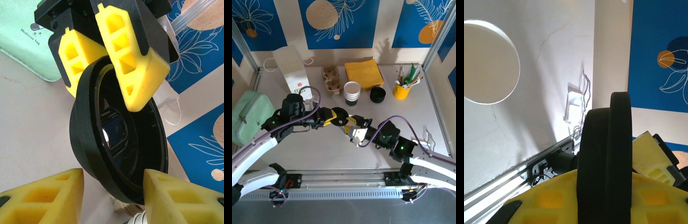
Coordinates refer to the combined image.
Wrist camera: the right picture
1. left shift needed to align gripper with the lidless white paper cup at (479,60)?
yes
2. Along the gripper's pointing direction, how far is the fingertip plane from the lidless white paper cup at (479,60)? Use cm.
approx. 18 centimeters
